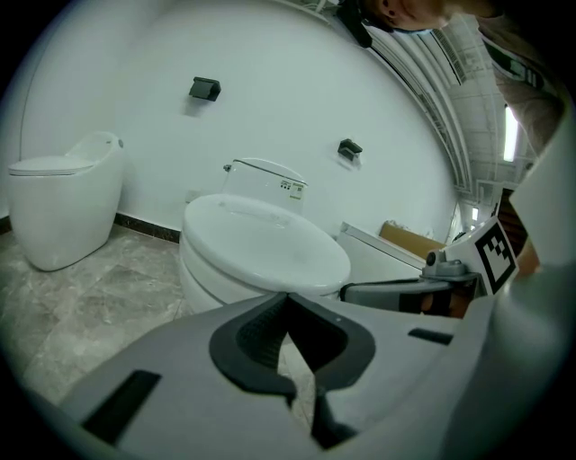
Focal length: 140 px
[request] From the camera's point of view, is the point at (396, 215) more than 59 centimetres away?
[reply] Yes
[request] Find the distance between the point at (226, 112) and the camera. Use cm.
[reply] 68.3 centimetres
[request] What's the depth of the point at (357, 260) in this frame? Use cm.
[reply] 80.7 centimetres
[request] What's the z-distance of the point at (242, 176) from the camera? Use cm.
[reply] 55.2 centimetres
[request] How far into the scene is the point at (390, 226), counting from the camera? Use cm.
[reply] 128.2 centimetres
